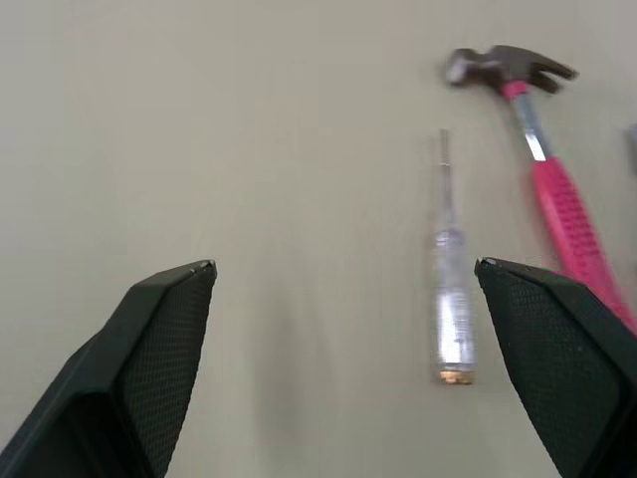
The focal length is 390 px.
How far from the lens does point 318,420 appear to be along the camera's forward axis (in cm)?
15.6

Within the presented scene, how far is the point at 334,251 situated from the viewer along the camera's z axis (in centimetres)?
18.6

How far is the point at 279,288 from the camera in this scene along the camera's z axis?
17.5 centimetres

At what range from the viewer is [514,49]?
0.761ft

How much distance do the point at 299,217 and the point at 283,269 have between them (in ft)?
0.091

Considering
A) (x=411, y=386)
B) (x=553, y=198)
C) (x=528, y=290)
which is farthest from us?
(x=553, y=198)

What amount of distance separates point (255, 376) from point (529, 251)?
15.4 centimetres

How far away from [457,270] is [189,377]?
0.486 feet

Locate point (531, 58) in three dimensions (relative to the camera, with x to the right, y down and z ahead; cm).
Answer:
(13.4, -11.1, 23.2)

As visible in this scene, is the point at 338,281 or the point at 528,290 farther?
the point at 338,281

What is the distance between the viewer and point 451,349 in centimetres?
16.8

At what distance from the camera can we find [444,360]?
167mm

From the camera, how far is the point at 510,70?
0.231 meters

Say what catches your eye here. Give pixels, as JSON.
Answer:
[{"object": "clear screwdriver", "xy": [449, 298]}]

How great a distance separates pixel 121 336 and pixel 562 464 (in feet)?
0.263

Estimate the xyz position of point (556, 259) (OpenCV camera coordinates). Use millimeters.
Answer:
(129, 10, 200)

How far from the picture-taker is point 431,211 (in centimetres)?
20.2

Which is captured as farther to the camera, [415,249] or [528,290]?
[415,249]
